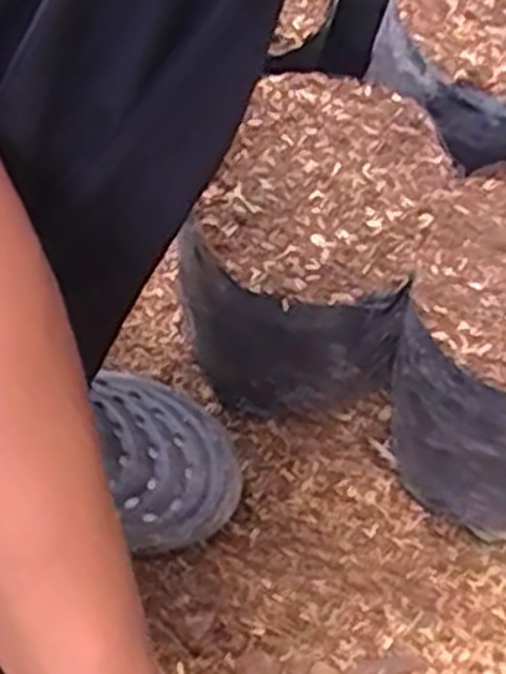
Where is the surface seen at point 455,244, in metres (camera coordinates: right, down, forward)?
(0.109, -0.050, 0.514)

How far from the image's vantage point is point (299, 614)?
561 millimetres

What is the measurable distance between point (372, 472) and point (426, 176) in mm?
191

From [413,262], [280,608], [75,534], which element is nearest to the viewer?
[75,534]

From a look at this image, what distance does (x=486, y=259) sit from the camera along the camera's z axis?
1.675 feet

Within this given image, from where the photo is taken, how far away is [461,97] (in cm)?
55.8

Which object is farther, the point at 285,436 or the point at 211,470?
the point at 285,436

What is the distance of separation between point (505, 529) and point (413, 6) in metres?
0.326

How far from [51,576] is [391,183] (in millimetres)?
299

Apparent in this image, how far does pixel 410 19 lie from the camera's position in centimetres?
59.2

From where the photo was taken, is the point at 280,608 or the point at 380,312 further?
the point at 280,608

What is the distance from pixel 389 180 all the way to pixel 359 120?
0.159 feet

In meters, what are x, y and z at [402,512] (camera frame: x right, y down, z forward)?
(0.092, 0.107, 0.584)

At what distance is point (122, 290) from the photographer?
427 millimetres

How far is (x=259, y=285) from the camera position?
1.645 ft

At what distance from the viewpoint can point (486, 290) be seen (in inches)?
19.65

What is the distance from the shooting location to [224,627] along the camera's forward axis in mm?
549

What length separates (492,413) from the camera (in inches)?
18.50

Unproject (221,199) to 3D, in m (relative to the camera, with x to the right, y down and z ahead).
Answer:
(-0.017, -0.075, 0.525)

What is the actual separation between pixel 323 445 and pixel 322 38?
0.259 meters

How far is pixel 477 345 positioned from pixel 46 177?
0.786 ft

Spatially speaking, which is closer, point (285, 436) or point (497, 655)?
point (497, 655)

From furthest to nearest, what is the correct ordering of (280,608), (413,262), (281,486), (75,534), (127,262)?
1. (281,486)
2. (280,608)
3. (413,262)
4. (127,262)
5. (75,534)
